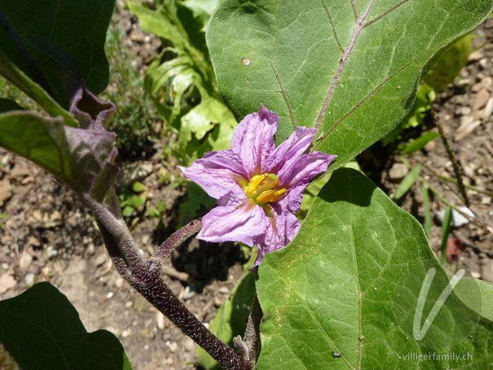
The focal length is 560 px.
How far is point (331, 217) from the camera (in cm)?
16.4
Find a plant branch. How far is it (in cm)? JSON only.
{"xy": [450, 154], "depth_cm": 21.2}
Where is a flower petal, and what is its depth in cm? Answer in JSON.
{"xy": [254, 139], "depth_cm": 16.9}
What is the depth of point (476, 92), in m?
0.341
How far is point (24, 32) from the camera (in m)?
0.147
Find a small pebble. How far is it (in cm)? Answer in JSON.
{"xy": [456, 216], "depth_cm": 31.6}
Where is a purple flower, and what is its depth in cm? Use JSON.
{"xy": [257, 184], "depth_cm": 17.2}
